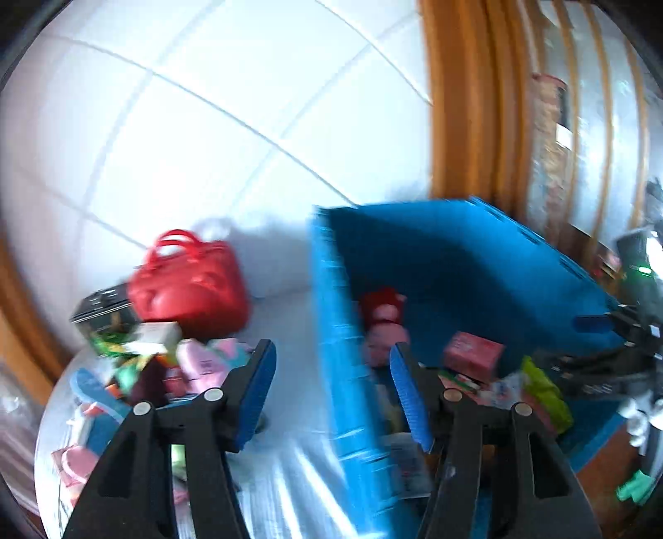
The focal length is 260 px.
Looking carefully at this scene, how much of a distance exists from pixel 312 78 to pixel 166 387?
75.9 cm

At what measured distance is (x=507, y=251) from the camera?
0.433 m

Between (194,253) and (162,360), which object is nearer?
(162,360)

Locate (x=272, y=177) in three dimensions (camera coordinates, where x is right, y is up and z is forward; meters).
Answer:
(-0.151, 0.266, 0.611)

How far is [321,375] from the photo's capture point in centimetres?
51.6

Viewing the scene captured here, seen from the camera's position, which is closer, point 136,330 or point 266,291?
point 136,330

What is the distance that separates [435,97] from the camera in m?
0.525

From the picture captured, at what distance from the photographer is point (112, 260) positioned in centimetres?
54.6

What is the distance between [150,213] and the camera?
539 mm

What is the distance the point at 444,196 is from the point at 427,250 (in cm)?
21.7

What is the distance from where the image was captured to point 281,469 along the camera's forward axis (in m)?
0.347

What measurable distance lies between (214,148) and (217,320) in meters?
0.428

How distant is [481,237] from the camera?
0.508 meters

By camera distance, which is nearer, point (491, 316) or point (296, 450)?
point (296, 450)

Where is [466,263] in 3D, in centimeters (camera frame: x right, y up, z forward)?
(34.5, 4.3, 58.1)

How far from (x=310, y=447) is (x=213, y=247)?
46.9cm

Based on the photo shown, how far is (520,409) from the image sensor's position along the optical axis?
0.061 meters
